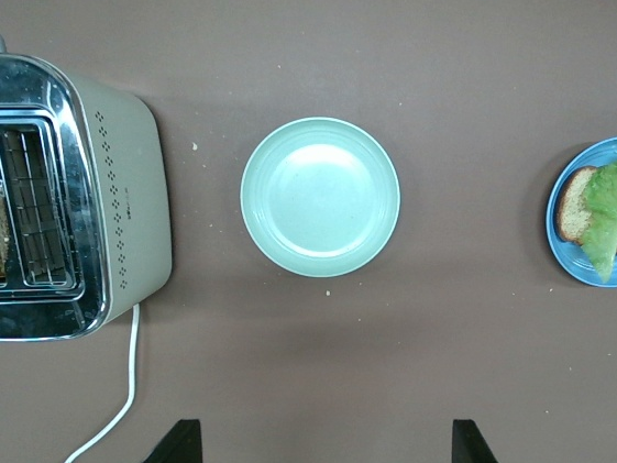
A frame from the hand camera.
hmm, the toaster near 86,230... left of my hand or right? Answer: Left.
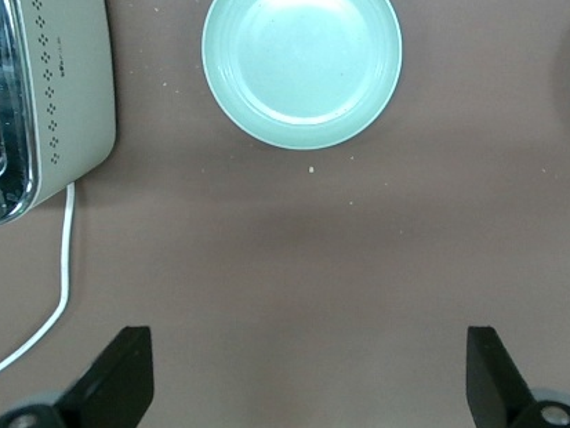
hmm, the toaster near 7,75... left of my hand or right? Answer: Left.
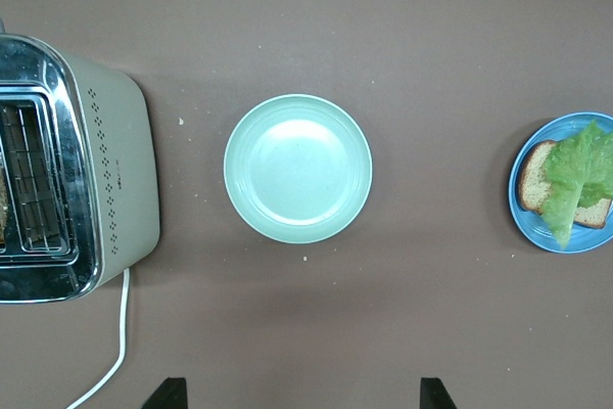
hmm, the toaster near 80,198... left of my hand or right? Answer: Left.
